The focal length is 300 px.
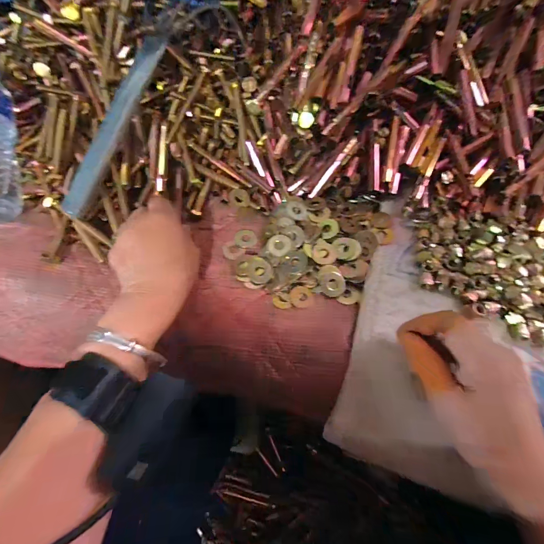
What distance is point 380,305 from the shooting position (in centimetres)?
28.3

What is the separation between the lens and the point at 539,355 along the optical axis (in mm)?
256

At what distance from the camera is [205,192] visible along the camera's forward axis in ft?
1.203

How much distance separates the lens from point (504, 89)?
0.327 metres

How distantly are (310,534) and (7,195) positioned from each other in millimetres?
743

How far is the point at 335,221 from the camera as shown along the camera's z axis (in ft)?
1.061

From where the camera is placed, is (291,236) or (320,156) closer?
(291,236)

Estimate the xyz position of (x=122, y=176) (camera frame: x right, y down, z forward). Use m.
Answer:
(-0.171, -0.110, 0.344)

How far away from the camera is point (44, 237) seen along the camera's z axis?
1.101ft

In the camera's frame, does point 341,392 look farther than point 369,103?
No

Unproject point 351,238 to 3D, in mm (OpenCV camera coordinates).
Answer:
(83, -35, 312)

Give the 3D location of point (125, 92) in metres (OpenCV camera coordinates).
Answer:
(-0.159, -0.194, 0.324)

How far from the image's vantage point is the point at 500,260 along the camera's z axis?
280 millimetres

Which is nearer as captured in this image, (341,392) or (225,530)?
(341,392)

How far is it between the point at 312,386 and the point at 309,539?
504 mm

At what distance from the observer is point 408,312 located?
10.92 inches

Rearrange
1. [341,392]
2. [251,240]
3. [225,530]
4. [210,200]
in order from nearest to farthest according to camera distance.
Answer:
1. [341,392]
2. [251,240]
3. [210,200]
4. [225,530]

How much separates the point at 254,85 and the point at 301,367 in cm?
33.9

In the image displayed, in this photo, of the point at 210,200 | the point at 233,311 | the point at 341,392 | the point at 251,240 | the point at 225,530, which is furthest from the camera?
the point at 225,530

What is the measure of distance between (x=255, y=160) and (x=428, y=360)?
0.274 meters

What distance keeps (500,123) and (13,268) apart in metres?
0.554

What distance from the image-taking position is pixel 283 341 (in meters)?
0.283

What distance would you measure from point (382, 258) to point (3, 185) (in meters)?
0.423
